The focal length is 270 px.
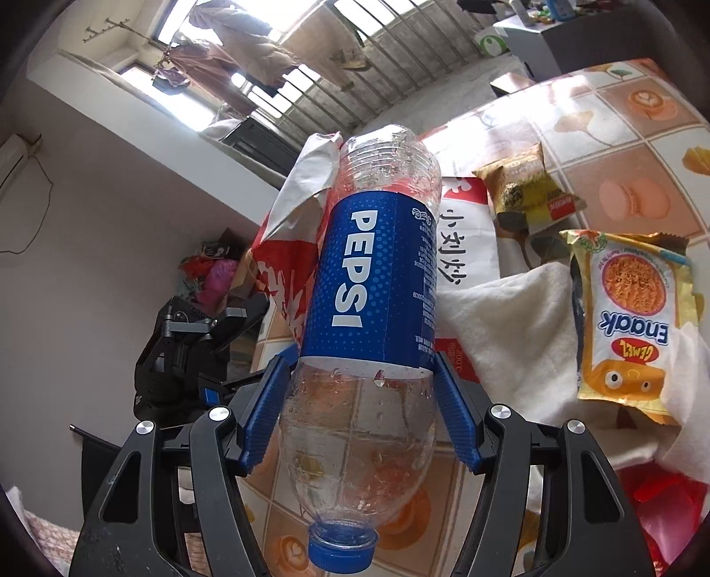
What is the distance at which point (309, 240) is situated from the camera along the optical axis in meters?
0.139

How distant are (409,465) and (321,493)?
0.036 metres

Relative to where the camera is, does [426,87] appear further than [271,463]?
Yes

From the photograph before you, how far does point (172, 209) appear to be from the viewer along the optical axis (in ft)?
3.512

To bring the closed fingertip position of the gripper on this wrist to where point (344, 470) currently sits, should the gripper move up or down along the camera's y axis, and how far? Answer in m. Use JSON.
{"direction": "down", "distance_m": 0.029}

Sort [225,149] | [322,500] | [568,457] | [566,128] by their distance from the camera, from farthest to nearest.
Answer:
[225,149] → [566,128] → [322,500] → [568,457]

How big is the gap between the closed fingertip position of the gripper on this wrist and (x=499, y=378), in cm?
7.7

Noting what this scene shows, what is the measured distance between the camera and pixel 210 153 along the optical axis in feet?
3.503

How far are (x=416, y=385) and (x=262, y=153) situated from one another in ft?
5.651

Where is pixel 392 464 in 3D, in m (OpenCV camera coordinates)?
(0.011, 0.066, 0.088)

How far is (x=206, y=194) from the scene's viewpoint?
3.395ft

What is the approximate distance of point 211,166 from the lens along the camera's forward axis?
1068mm

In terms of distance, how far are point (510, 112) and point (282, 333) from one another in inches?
14.80

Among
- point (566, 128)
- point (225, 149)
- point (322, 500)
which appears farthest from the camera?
point (225, 149)

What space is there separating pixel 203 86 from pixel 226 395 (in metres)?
1.914

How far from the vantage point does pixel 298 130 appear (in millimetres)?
2104

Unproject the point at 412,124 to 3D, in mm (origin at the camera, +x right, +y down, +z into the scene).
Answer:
(302, -1034, 1435)

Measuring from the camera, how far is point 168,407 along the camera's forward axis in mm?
176

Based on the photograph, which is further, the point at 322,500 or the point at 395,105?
the point at 395,105

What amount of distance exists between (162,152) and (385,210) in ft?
4.271

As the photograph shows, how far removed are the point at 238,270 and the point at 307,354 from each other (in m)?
1.221

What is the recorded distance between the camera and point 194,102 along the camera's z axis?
1.642 m

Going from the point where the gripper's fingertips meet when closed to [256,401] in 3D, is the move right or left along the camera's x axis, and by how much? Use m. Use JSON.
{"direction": "left", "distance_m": 0.038}

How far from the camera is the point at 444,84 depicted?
141.8 cm

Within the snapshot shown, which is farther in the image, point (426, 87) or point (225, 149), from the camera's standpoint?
point (426, 87)

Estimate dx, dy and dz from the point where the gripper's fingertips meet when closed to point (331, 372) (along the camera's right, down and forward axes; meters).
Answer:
(-0.013, -0.006, -0.031)

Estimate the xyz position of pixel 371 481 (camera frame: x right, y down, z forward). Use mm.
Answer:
(3, 71, 83)
